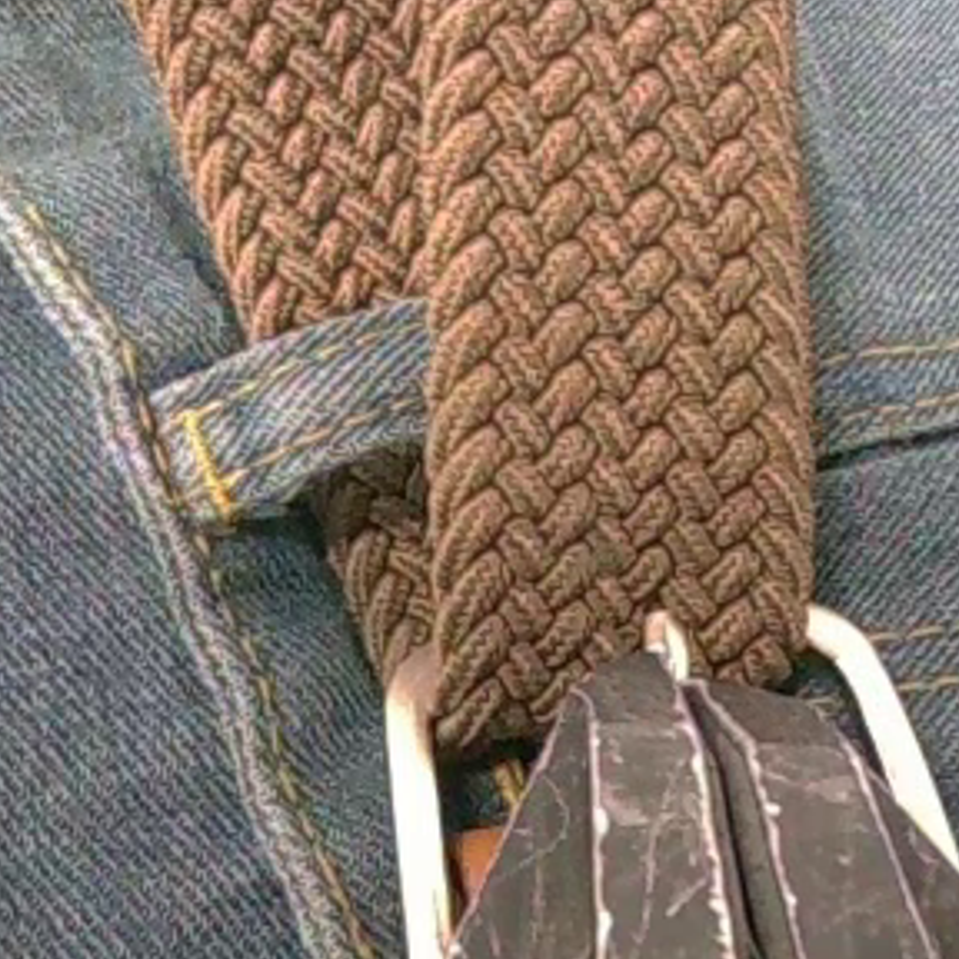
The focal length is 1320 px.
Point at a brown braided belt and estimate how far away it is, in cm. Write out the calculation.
Position in the image: (474, 68)
Opposite edges: (223, 267), (793, 143)
Apparent span = √((793 − 223)² + (267 − 143)²) = 583 px
Physical span ≈ 4.7 cm
Distance from the camera = focal length × physical span / apparent span = 1320 × 4.7 / 583 = 10.6 cm
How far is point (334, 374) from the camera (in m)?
0.102
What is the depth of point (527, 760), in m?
0.098
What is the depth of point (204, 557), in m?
0.105
